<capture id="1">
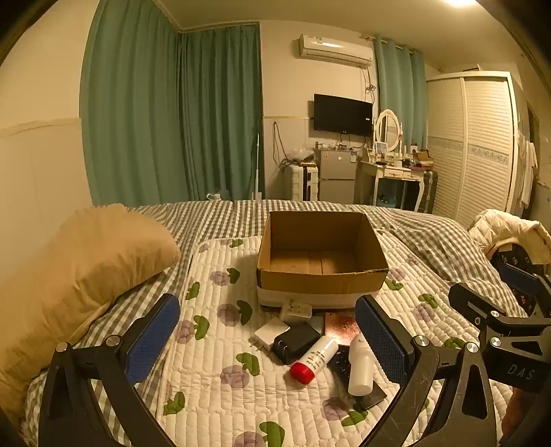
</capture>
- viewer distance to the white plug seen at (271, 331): 323 millimeters.
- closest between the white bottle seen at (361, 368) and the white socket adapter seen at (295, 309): The white bottle.
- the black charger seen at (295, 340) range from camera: 288 millimeters.
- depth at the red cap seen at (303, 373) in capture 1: 237 millimeters.
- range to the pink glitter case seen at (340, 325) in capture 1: 327 millimeters.
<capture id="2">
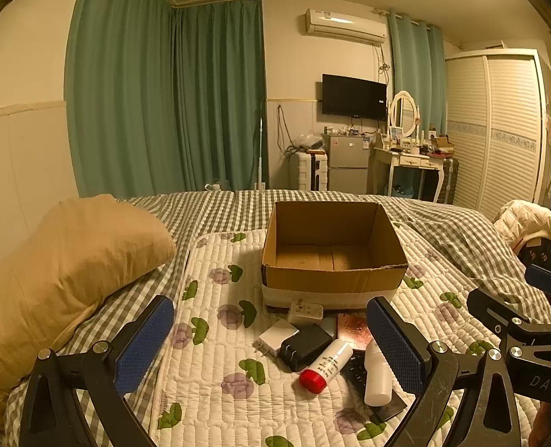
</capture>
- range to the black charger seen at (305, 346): 275 millimeters.
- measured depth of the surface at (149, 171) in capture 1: 1406 millimeters.
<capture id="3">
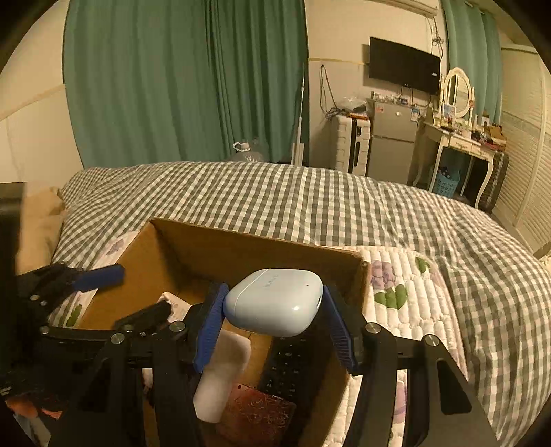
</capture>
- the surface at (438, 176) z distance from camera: 1453 millimeters.
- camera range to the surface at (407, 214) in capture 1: 657 millimeters.
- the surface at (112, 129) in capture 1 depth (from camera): 909 millimeters.
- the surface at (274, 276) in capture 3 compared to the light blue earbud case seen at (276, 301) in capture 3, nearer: The light blue earbud case seen at (276, 301) in capture 3.
